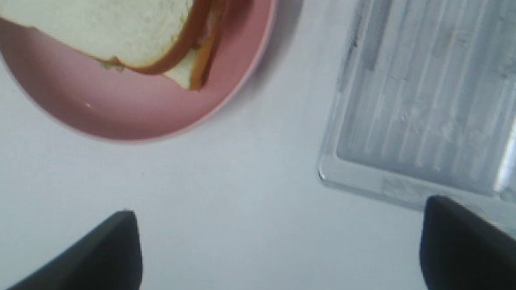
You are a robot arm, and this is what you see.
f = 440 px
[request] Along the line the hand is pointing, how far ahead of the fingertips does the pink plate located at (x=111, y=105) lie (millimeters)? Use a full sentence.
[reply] The along-axis distance from the fingertips to the pink plate works out to 199 millimeters.
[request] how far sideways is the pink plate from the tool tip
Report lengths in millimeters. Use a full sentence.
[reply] Measured left/right from the fingertips, the pink plate sits 110 millimeters left.
